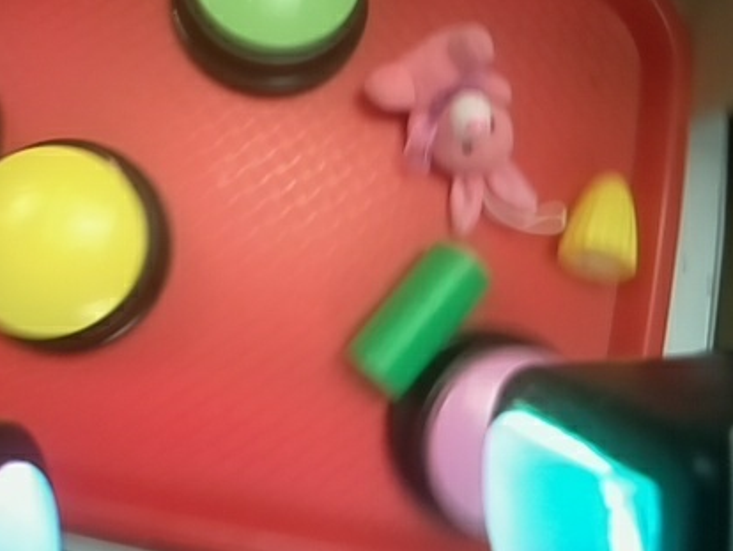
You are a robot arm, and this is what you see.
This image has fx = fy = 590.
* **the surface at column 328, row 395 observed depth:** 0.256 m
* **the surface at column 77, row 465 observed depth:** 0.228 m
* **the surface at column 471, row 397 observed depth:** 0.236 m
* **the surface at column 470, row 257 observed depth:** 0.244 m
